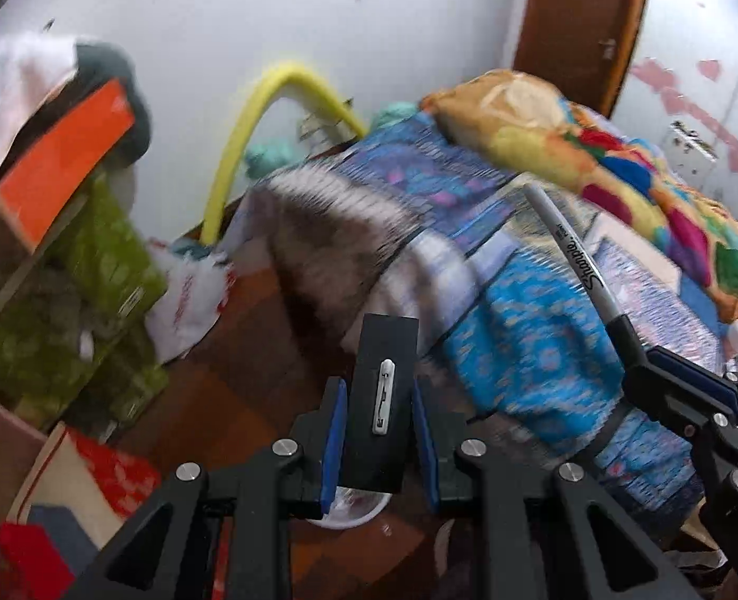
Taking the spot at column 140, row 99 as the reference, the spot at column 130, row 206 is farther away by 25.7cm.
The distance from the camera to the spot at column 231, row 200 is 107.2cm.
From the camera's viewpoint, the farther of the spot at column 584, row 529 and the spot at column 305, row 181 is the spot at column 305, row 181.
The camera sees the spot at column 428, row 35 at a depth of 132.4cm.
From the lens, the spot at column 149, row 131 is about 59.5cm away.
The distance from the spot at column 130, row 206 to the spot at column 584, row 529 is 110.4cm.
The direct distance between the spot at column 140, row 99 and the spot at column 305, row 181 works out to 52.4cm.
